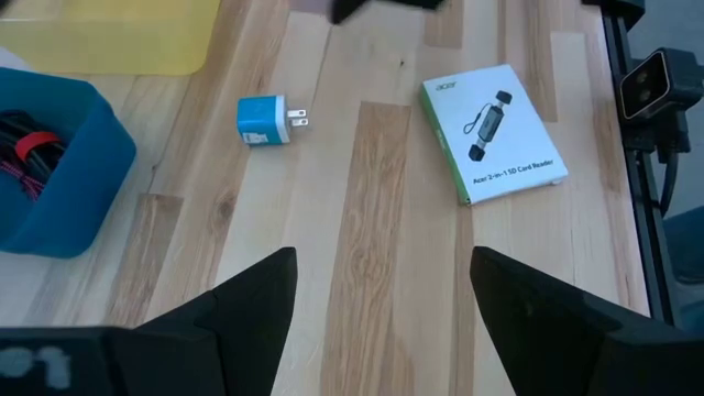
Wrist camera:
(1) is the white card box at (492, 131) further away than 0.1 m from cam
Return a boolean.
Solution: True
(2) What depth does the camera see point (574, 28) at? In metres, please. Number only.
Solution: 0.37
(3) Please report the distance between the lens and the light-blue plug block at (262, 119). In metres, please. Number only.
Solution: 0.28
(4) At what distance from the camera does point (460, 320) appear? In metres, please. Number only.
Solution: 0.26
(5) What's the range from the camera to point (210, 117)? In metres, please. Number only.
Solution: 0.32
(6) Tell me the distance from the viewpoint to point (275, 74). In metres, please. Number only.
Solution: 0.34
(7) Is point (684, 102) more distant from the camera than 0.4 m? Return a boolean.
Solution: False
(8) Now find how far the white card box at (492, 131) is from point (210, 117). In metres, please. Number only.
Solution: 0.25
